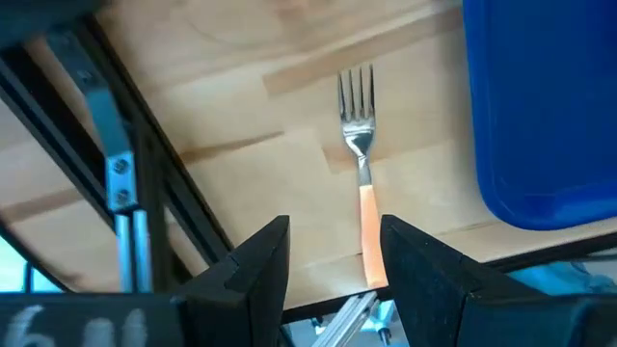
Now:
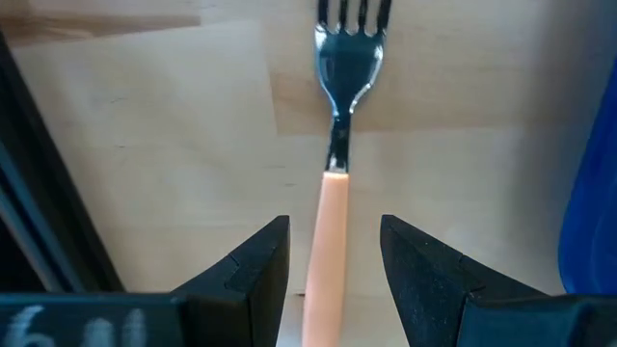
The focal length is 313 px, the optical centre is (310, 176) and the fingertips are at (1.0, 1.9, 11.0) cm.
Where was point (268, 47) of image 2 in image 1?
[319, 136]
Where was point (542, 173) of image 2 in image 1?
[466, 159]
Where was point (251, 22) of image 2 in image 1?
[309, 127]
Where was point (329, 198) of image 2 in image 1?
[364, 199]
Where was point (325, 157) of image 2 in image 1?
[358, 179]
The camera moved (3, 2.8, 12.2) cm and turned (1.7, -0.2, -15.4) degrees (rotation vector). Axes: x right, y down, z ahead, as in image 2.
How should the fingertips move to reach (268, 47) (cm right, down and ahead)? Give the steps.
Same point in image 1: (319, 136)
Lens distortion: small
With the camera's turn undone = (319, 136) rotated by (-1.7, 0.2, 15.4) degrees = (329, 149)
Shift in y = 149 - 47 = 102 px
Pixels from centre = 149 - 176 = -27 px
Depth = (focal length * move down - pixels from centre * move ahead) / shift = (313 * 2.8 - (-27) * 12.2) / 102 = (876.4 - (-329.4)) / 102 = 1205.8 / 102 = 11.8 cm
Right of the camera = (x - centre x) * depth / focal length = (268 - 310) * 11.8 / 313 = -1.6 cm
Down from the camera = (y - centre y) * depth / focal length = (47 - 176) * 11.8 / 313 = -4.9 cm
From the fingertips = (right, down, depth) - fingertips = (-1.6, -4.9, 11.8) - (1.0, 1.9, 11.0) = (-2.6, -6.8, 0.8) cm
Would closing now pinch that exact spot? no
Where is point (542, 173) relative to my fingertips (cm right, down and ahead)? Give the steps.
Same point in image 1: (466, 159)
Lens distortion: small
With the camera's turn undone = (466, 159) rotated by (-1.7, 0.2, 15.4) degrees = (465, 210)
Shift in x = 465 - 542 = -77 px
Pixels from centre = 465 - 310 = 155 px
Depth = (focal length * move right - pixels from centre * move ahead) / shift = (313 * 3 - 155 * 12.2) / (-77) = (939 - 1891) / (-77) = -952 / (-77) = 12.4 cm
Right of the camera = (x - centre x) * depth / focal length = (542 - 310) * 12.4 / 313 = 9.2 cm
Down from the camera = (y - centre y) * depth / focal length = (173 - 176) * 12.4 / 313 = -0.1 cm
From the fingertips = (right, down, depth) - fingertips = (9.2, -0.1, 12.4) - (1.0, 1.9, 11.0) = (8.2, -2.0, 1.4) cm
Would closing now pinch that exact spot? no
